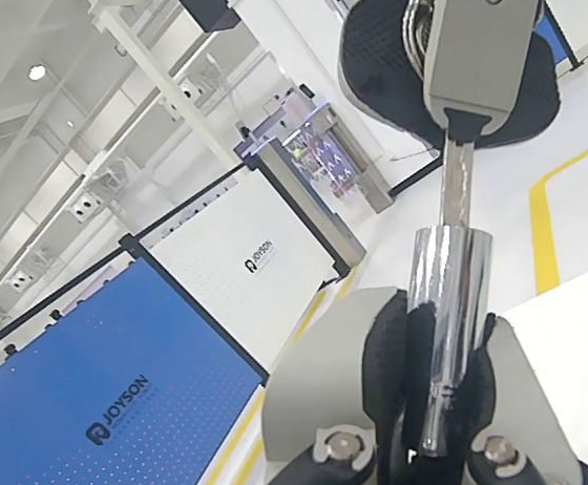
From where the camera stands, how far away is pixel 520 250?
227.0cm

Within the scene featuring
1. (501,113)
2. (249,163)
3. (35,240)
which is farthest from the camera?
(35,240)

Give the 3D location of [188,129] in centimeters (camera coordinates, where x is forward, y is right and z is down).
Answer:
(635.3, -117.9, -126.6)

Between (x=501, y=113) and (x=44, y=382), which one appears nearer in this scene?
(x=501, y=113)

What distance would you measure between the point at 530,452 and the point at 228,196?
3.586 m

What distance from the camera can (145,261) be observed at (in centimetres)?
284.0

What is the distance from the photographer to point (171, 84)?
19.593ft

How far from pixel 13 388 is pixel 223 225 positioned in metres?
1.659

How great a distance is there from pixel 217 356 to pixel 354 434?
2.869 m

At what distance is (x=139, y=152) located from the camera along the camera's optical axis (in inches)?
266.45

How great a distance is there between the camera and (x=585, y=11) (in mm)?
4430

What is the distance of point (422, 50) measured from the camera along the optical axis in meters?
0.131

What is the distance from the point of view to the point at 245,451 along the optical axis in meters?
2.554

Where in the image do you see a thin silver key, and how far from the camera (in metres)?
(456, 174), 0.124 metres

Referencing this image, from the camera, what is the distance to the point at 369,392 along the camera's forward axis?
0.295 ft

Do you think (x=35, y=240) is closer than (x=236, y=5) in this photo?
No

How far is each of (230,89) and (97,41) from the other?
1.600 m

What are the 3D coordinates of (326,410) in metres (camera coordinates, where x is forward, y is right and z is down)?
(0.088, 0.005, 0.030)
